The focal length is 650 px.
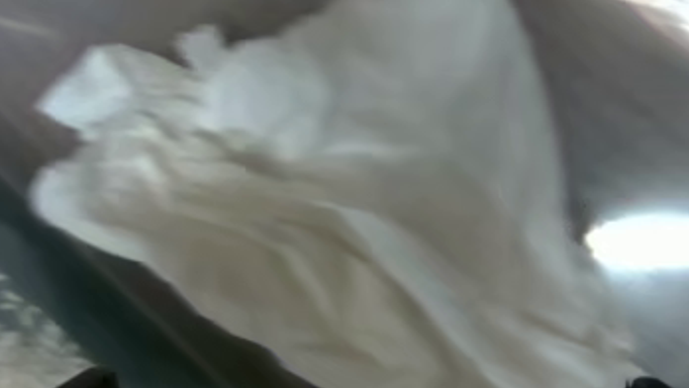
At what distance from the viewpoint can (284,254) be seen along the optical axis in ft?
0.542

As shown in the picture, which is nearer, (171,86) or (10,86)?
(171,86)

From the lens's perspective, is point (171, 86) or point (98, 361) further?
point (98, 361)

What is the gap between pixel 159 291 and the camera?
0.203m

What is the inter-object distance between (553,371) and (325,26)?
9.9 centimetres

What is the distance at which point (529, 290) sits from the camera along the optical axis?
0.523 feet

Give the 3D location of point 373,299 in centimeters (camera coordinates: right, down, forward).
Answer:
(0.7, 2.7, 16.5)

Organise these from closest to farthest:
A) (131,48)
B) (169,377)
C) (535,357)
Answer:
1. (535,357)
2. (131,48)
3. (169,377)

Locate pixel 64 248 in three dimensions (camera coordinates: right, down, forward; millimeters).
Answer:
(-89, 17, 209)

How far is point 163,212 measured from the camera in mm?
162

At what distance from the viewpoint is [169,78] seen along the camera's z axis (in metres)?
0.172

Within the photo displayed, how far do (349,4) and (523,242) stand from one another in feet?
0.247

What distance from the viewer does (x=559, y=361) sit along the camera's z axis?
15.0 cm

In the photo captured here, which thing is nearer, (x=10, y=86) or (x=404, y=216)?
(x=404, y=216)

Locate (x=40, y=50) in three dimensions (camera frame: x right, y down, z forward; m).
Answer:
(-0.096, -0.046, 0.206)

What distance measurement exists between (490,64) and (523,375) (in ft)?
0.250

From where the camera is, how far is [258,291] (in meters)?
0.165

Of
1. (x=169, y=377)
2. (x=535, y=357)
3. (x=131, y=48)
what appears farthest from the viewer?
(x=169, y=377)

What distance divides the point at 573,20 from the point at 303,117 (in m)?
0.081

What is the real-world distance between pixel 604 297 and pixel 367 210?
0.071m

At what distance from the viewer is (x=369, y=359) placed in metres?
0.167

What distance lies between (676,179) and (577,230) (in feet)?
0.097

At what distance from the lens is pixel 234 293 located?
164 mm
